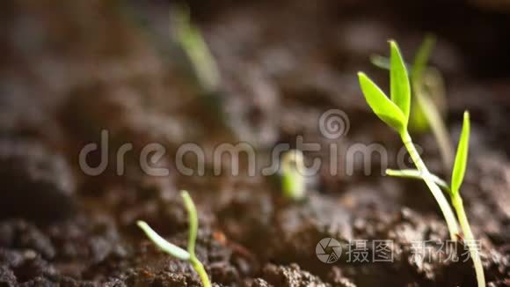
What is the length of the small sprout located at (400, 122) at its widest or tallest, whichever is longer? In centimeters, please.

3.9 centimeters

How long do you think the plant stem located at (432, 187) is? In centimeters, please.

2.3 centimeters

Okay, and how long is the green leaf located at (461, 156)? In centimeters, please.

1.5 centimeters

Hey, which is nearer the camera, the blurred seedling located at (426, 99) or the green leaf located at (461, 156)?

the green leaf

